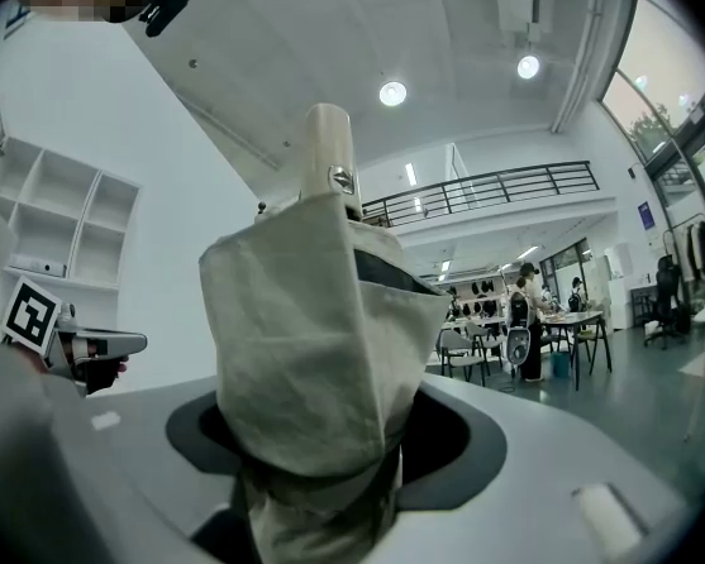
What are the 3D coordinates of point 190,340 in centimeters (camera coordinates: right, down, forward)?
(-106.7, 39.8, 98.9)

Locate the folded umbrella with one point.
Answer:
(306, 321)

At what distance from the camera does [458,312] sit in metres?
3.50

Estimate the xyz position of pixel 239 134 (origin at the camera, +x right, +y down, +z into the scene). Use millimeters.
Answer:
(-2809, -3814, 3674)

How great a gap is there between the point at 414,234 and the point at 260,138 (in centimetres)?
456.2

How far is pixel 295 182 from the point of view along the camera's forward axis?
5.19m

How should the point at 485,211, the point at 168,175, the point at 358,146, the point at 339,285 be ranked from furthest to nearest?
the point at 358,146 → the point at 485,211 → the point at 168,175 → the point at 339,285

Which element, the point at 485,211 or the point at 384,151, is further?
the point at 384,151

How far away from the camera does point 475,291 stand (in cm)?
347.7

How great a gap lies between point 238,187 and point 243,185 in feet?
0.33

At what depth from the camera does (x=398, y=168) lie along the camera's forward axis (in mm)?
4939

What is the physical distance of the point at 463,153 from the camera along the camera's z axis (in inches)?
139.22

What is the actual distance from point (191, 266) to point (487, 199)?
15.097 ft

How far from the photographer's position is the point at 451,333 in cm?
229.1

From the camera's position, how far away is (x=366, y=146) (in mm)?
4088

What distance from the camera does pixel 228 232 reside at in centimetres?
146.0

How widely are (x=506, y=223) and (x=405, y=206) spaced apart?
2.13 meters

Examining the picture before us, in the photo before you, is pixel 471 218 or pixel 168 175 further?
pixel 471 218
